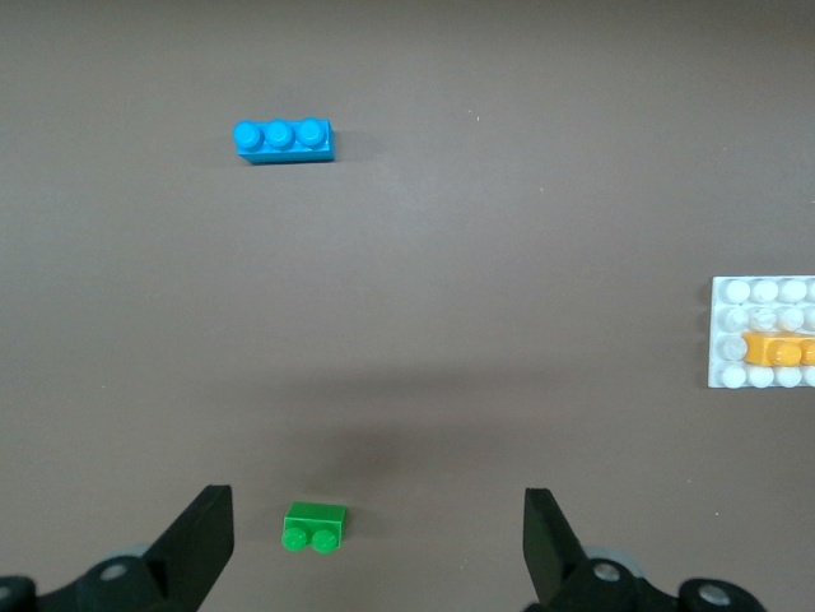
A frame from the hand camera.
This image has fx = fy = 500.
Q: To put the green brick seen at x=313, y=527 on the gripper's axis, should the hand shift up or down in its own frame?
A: Down
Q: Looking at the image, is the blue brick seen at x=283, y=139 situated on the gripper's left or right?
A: Left
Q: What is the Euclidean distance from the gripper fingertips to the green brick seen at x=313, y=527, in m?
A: Approximately 0.409 meters
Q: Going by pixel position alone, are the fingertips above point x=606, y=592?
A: Yes
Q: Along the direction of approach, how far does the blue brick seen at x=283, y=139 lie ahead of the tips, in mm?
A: Approximately 337 millimeters
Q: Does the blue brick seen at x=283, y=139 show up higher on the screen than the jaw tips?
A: Yes
